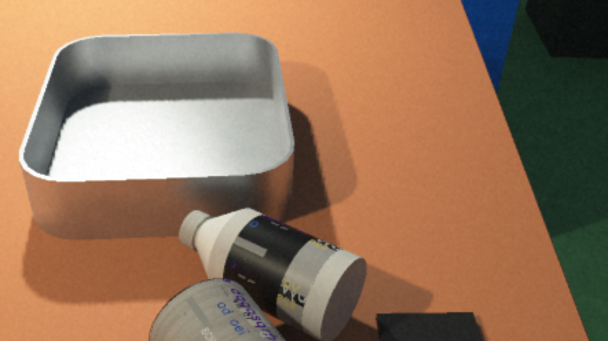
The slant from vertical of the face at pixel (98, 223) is 0°.
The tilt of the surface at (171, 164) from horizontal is 0°.
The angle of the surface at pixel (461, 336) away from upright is 90°.
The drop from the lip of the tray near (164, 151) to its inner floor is 58 millimeters.
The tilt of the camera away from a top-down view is 54°.
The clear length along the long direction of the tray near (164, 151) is 256 millimeters.
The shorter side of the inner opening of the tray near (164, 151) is 223 millimeters.
